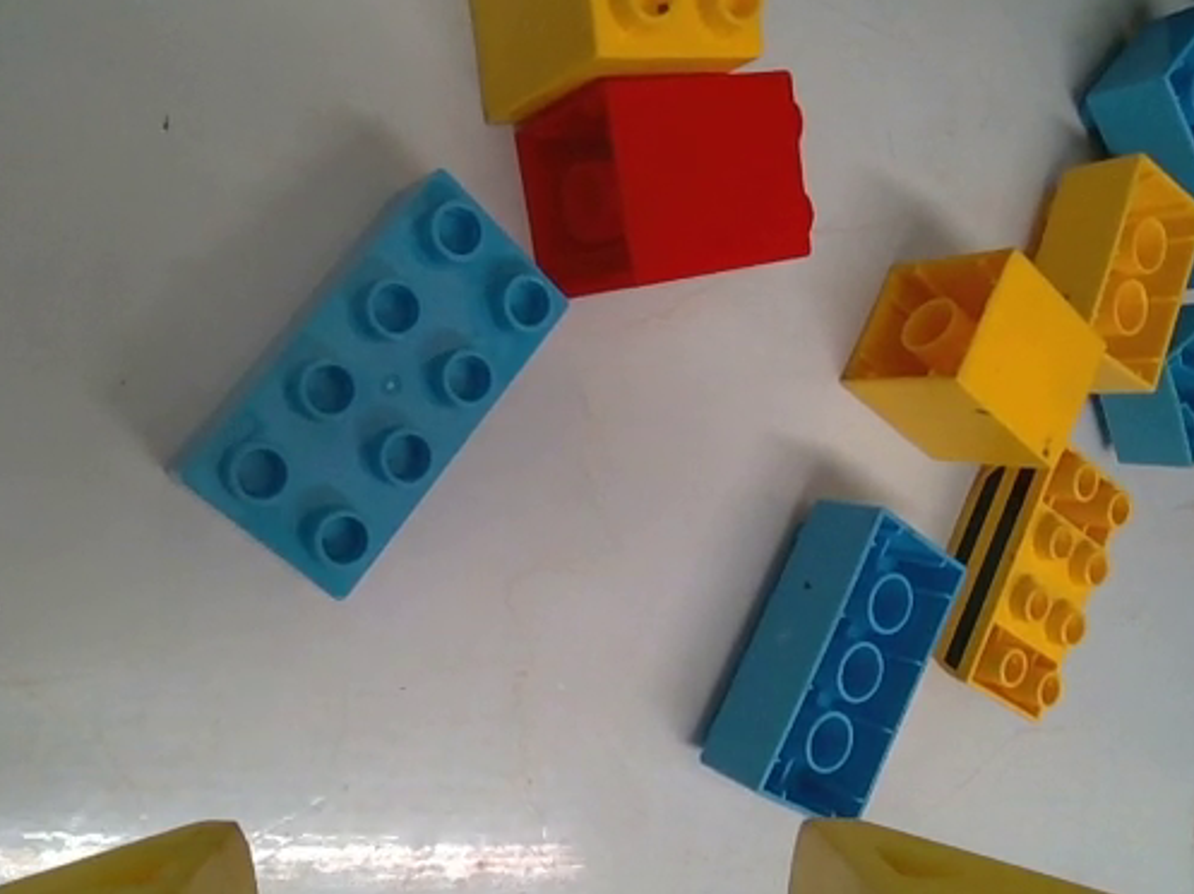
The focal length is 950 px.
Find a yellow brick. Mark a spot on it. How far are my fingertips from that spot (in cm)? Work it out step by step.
Where the fingertips would meet: at (521, 869), depth ≈ 9.4 cm
Yellow brick: at (613, 15), depth ≈ 13.7 cm
Forward = object depth − fingertip depth = 13.7 − 9.4 = 4.3 cm
Right of the fingertips ≈ 1.4 cm
Down from the fingertips ≈ -10.8 cm
Total distance = √(forward² + right² + down²) = √(4.3² + 1.4² + (-10.8)²) = 11.7 cm
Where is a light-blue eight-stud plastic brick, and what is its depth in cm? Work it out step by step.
Location: (373, 380)
Edges: (253, 537), (501, 227)
Apparent span = √((501 − 253)² + (537 − 227)²) = 397 px
True span ≈ 6.3 cm
Distance from the camera = focal length × true span / apparent span = 950 × 6.3 / 397 = 15.1 cm
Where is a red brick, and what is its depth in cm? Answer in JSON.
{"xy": [666, 179], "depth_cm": 15.2}
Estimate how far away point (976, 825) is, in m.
0.256
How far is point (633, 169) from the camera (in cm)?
14.9
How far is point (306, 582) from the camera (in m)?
0.165
